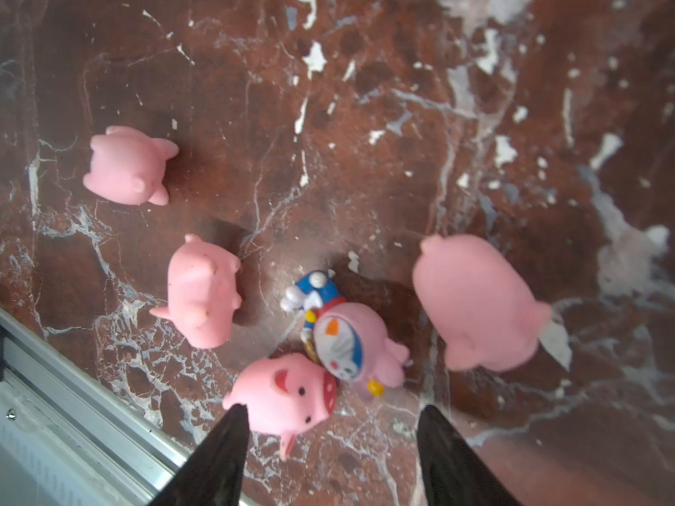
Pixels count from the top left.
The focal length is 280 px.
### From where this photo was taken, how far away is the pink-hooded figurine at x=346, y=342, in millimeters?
102 millimeters

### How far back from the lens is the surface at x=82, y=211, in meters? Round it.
0.18 meters

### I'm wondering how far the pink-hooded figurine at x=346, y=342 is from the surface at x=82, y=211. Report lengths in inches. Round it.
8 inches

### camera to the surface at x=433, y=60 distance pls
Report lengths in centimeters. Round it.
11 centimeters

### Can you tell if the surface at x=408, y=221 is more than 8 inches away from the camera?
No

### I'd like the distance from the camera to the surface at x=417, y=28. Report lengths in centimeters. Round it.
11 centimeters

